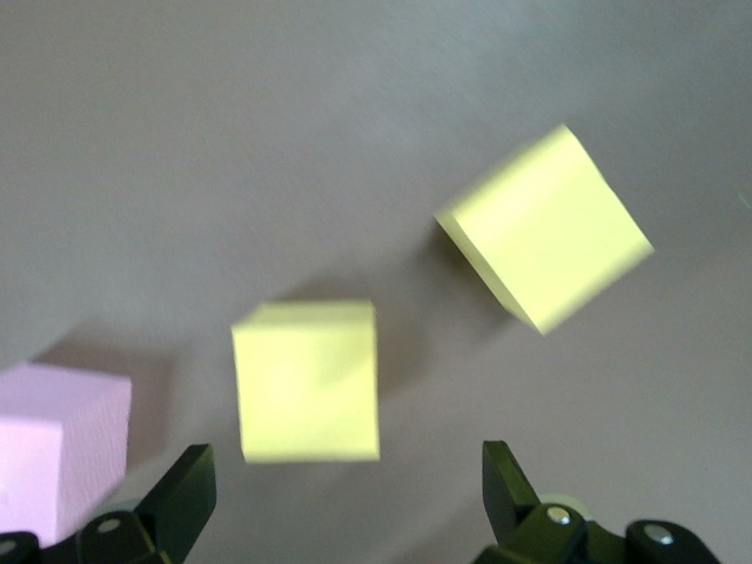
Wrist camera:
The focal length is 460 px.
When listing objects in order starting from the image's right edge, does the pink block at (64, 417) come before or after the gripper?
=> After
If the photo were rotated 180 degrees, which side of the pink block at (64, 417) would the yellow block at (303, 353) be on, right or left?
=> Left
